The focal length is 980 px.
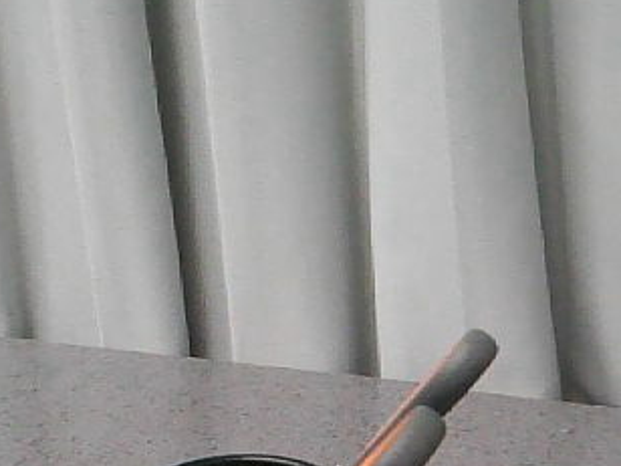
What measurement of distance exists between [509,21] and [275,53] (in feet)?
0.52

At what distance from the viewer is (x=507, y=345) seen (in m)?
0.67

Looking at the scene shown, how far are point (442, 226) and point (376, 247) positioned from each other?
0.06 metres

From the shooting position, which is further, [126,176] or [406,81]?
[126,176]

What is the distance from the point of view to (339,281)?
720mm

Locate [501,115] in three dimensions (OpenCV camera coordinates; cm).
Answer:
(12.3, -7.5, 63.9)

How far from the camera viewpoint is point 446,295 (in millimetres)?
671

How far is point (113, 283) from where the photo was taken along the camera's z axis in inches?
30.12

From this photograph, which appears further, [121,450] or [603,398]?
[603,398]

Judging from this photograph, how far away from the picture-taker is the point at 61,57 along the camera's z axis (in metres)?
0.72

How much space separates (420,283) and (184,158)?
0.673 ft

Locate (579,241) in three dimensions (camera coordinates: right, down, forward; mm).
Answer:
(186, 6, 679)

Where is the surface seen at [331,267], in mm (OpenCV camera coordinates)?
(15, 25, 717)

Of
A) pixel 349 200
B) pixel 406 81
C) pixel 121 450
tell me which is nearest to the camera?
pixel 121 450

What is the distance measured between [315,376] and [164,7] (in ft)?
0.95

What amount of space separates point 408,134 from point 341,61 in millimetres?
79

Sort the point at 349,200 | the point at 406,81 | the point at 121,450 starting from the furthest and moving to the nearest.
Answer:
the point at 349,200 → the point at 406,81 → the point at 121,450

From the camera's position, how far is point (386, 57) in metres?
0.66

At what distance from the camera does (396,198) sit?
2.225 ft

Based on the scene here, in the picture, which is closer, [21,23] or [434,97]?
[434,97]

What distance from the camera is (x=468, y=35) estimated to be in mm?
628

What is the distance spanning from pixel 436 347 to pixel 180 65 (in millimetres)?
276

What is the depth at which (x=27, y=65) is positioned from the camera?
0.78m
